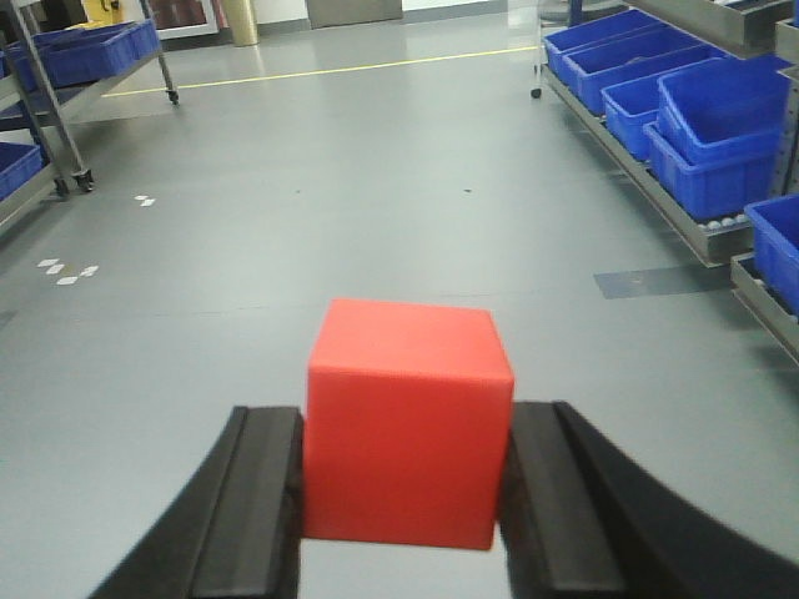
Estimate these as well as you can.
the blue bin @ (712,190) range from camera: 62 inches
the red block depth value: 4 inches
